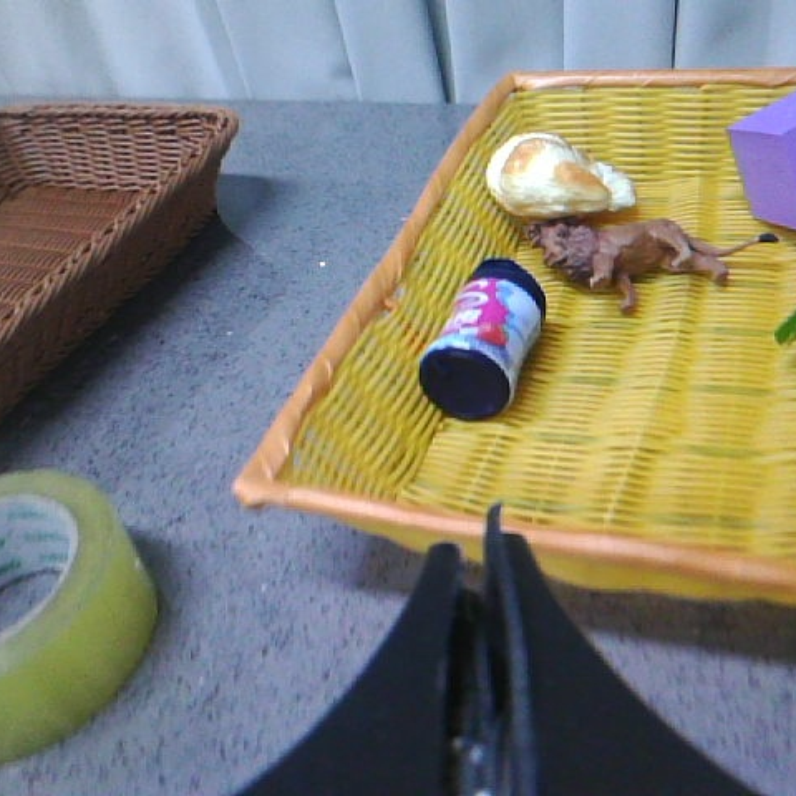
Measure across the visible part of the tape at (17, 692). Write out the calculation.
Physical span ≈ 11.0 cm
Edges: (48, 471), (48, 745)
Apparent span = 745 − 471 = 274 px
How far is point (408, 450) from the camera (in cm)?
38.4
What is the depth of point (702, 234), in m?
0.503
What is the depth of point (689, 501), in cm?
35.4
